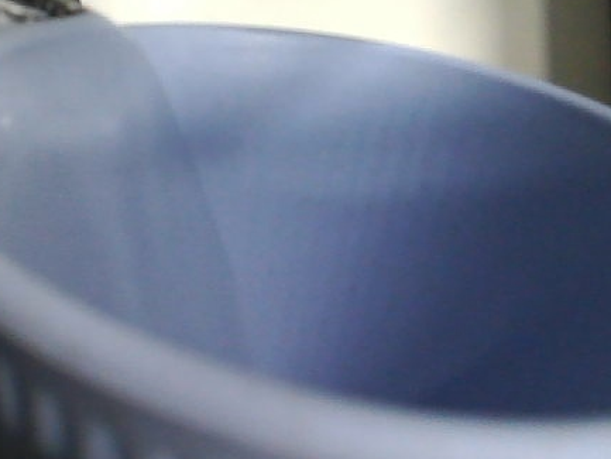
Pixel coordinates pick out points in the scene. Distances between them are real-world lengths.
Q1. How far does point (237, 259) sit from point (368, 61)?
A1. Approximately 4.0 centimetres

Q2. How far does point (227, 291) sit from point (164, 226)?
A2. Approximately 1.8 centimetres

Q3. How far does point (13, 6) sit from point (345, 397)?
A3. Approximately 9.0 centimetres

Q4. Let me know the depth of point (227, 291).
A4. Approximately 11.9 centimetres

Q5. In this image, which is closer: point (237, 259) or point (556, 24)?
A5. Point (237, 259)

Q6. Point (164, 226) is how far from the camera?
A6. Approximately 10.8 centimetres

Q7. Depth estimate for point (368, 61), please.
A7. Approximately 11.1 centimetres

